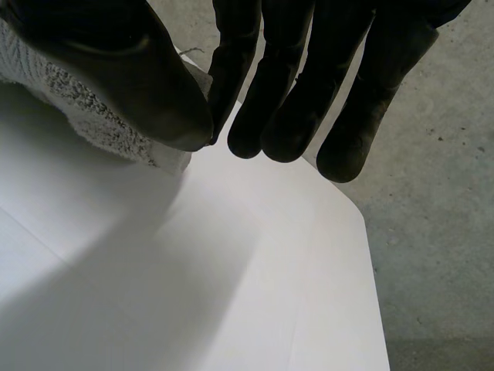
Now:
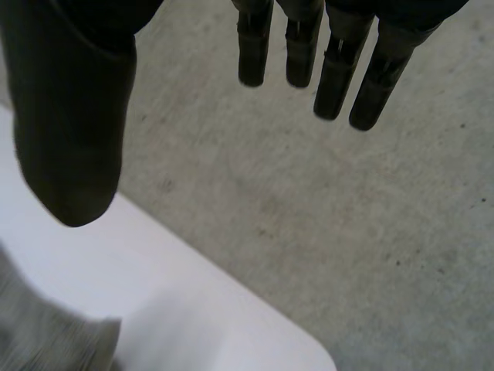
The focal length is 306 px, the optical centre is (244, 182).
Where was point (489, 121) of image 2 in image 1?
out of view
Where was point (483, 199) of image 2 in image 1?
out of view
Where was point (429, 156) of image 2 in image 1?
out of view
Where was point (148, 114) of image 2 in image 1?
out of view
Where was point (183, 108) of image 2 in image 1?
out of view
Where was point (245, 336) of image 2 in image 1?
[293, 177]
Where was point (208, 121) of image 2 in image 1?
out of view
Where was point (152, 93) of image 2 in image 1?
out of view
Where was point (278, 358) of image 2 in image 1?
[318, 197]
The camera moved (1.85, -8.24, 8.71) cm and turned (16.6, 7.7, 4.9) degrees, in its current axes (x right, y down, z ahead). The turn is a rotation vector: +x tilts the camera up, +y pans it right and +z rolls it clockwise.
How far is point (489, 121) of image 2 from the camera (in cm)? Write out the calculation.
In image 1: out of view, so can't triangulate
Depth ~ 50.8 cm
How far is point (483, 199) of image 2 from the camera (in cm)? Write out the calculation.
In image 1: out of view, so can't triangulate
Depth ~ 52.0 cm
